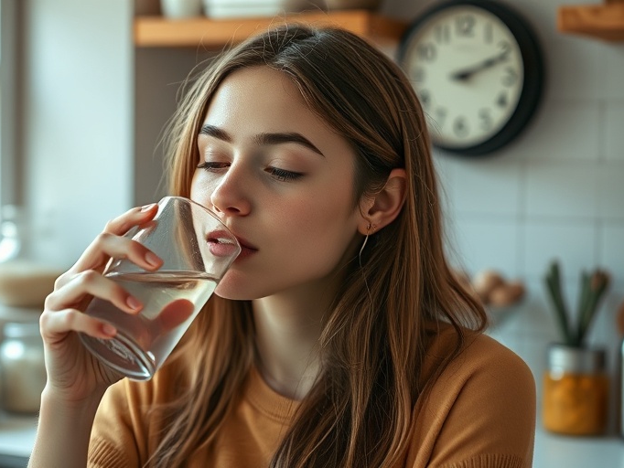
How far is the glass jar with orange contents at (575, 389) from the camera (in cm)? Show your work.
Edges: (575, 347), (575, 436)
Actual size ≈ 18.2 cm
Size in pixels = 436 − 347 = 89 px
Focal length ≈ 1070 px
Distance from the camera = focal length × actual size / size in pixels = 1070 × 18.2 / 89 = 218.8 cm
